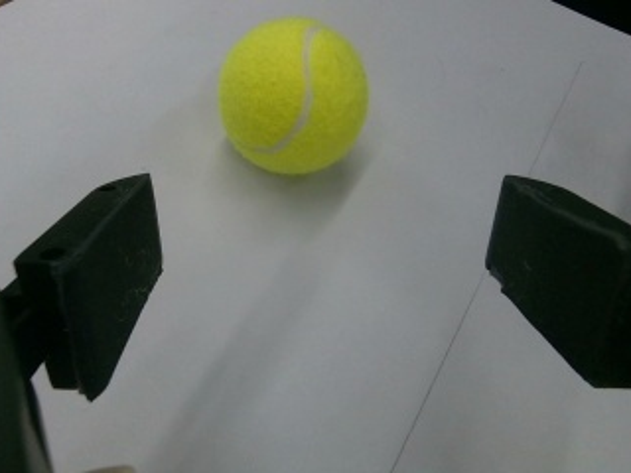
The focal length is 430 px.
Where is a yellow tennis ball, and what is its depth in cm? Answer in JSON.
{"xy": [294, 95], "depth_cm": 16.4}
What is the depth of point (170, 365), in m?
0.159
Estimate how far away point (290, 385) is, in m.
0.161
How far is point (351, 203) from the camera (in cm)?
20.8
